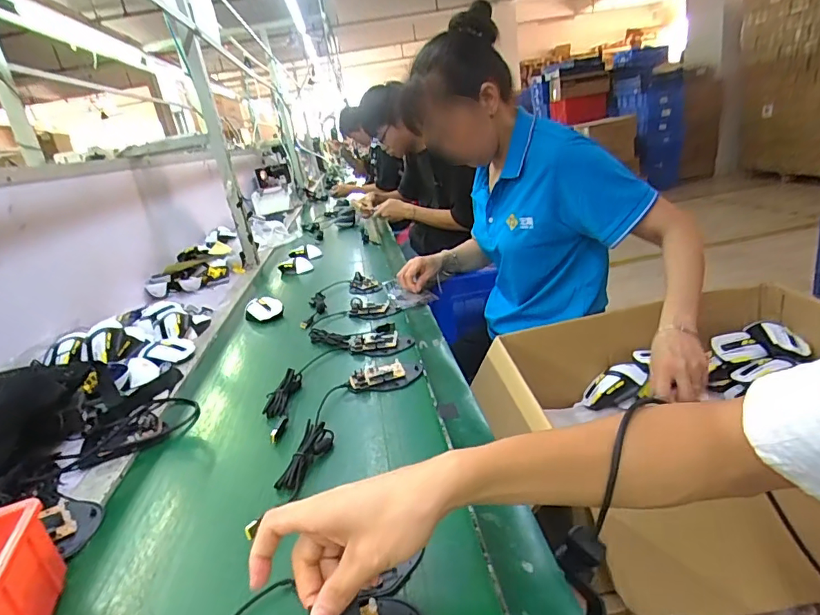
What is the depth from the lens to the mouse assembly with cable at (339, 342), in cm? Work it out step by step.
Edge pixels: (270, 441), (413, 340)
Actual size across the view ≈ 27.6 cm
Size in the image = √((413 − 270)² + (441 − 340)²) = 175 px
Focal length ≈ 480 px
Depth = focal length × actual size / size in the image = 480 × 27.6 / 175 = 75.7 cm
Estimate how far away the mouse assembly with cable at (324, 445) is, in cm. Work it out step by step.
Edge pixels: (245, 535), (419, 363)
Actual size across the view ≈ 31.4 cm
Size in the image = √((419 − 245)² + (535 − 363)²) = 245 px
Depth = focal length × actual size / size in the image = 480 × 31.4 / 245 = 61.5 cm
